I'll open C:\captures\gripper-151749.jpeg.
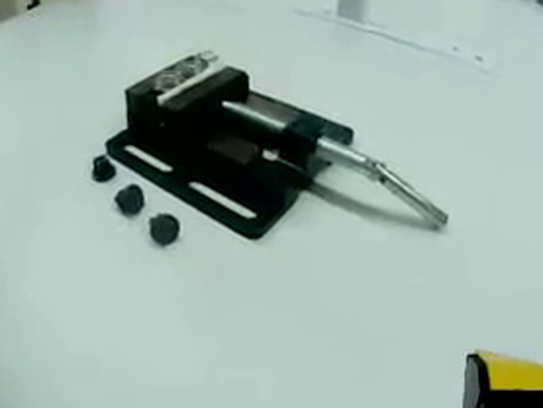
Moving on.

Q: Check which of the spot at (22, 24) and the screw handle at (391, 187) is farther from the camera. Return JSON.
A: {"result": "spot at (22, 24)"}
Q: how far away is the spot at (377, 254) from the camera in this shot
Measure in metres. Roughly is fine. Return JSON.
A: {"result_m": 0.25}
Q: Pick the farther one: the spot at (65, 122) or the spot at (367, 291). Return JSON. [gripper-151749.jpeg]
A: {"result": "spot at (65, 122)"}
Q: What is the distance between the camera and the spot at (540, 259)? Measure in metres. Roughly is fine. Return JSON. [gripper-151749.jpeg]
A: {"result_m": 0.25}
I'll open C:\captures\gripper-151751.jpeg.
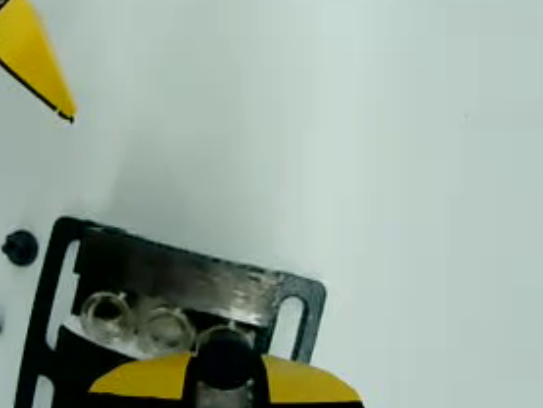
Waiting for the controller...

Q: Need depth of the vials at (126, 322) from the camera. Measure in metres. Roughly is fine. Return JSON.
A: {"result_m": 0.14}
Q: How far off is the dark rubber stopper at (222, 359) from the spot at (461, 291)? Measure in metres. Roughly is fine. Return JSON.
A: {"result_m": 0.15}
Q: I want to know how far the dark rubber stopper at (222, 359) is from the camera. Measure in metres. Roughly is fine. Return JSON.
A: {"result_m": 0.12}
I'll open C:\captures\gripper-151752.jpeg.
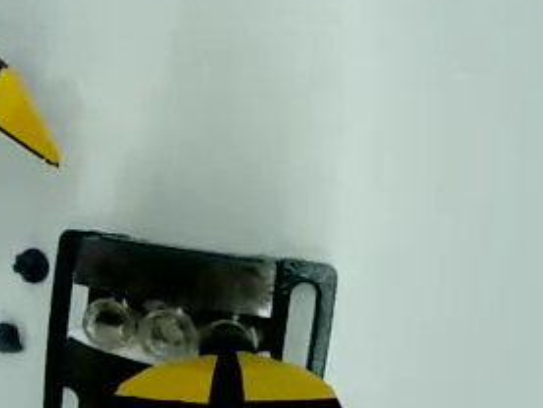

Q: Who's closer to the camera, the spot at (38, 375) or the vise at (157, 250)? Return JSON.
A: {"result": "vise at (157, 250)"}
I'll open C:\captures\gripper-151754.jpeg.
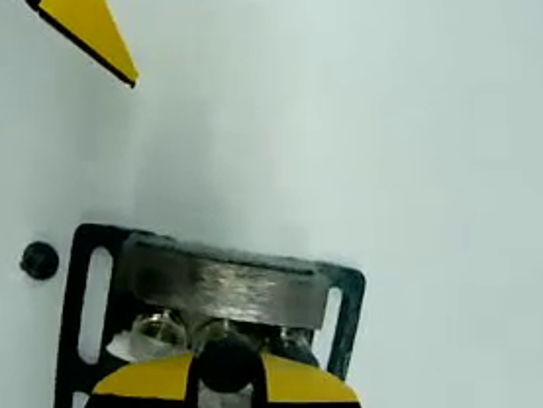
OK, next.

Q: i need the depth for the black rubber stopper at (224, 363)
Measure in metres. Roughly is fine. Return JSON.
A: {"result_m": 0.12}
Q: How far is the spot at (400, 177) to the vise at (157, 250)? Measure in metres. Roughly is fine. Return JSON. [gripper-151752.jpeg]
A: {"result_m": 0.12}
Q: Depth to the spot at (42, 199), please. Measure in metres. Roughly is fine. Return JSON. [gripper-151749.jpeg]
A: {"result_m": 0.27}
